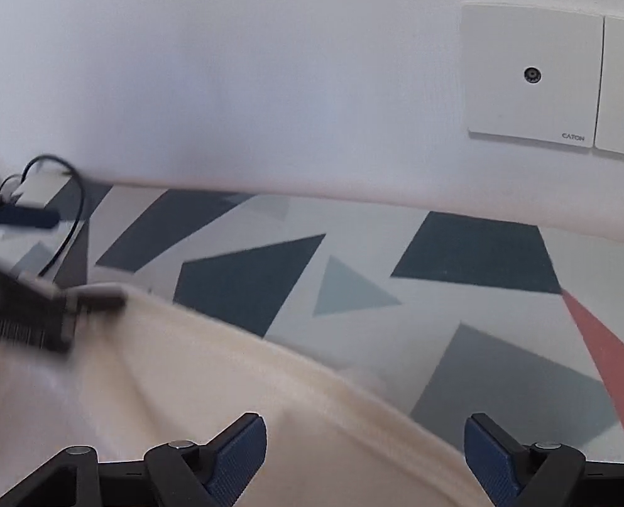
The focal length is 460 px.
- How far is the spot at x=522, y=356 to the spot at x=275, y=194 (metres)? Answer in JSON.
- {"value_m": 0.26}
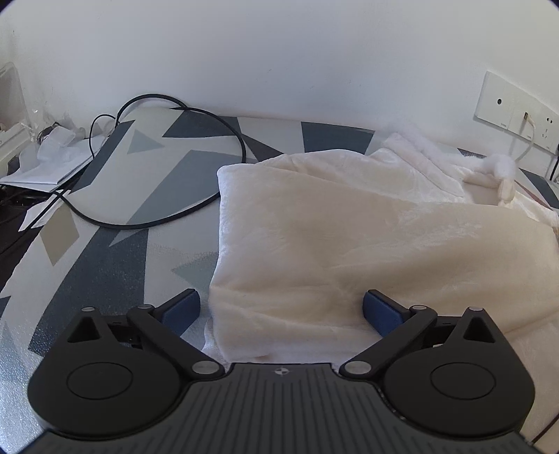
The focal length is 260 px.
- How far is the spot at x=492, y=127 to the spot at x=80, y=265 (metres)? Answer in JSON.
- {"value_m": 0.61}
